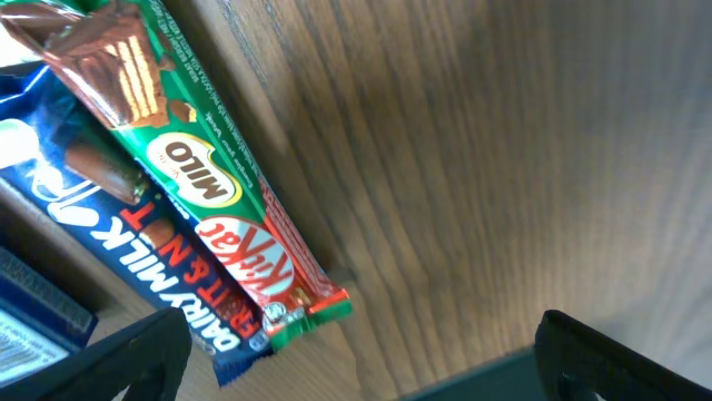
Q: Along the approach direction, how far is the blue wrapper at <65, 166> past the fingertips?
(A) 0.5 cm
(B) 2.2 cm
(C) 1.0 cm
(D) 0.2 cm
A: (B)
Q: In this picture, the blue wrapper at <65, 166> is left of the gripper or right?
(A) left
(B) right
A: (A)
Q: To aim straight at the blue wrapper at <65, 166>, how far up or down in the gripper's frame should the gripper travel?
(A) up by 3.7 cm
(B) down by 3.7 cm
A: (A)
